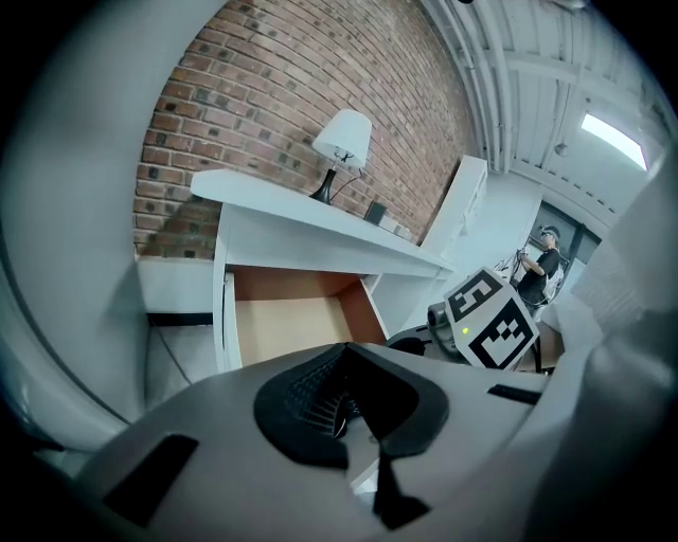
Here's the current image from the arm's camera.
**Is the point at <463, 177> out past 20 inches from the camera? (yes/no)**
Yes.

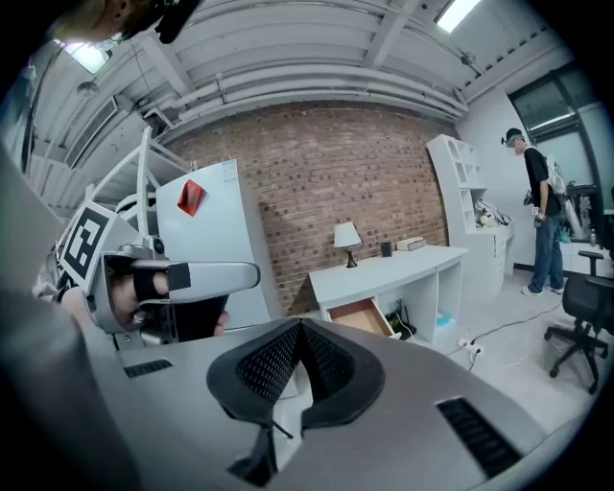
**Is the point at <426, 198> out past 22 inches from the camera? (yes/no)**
Yes.

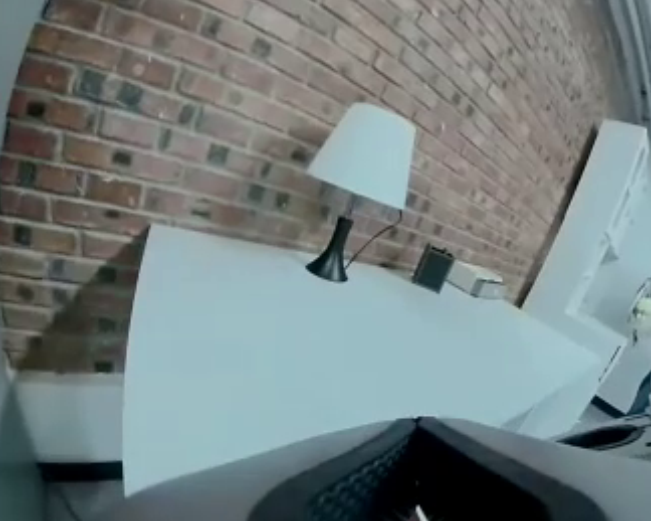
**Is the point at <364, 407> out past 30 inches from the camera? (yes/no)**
No.

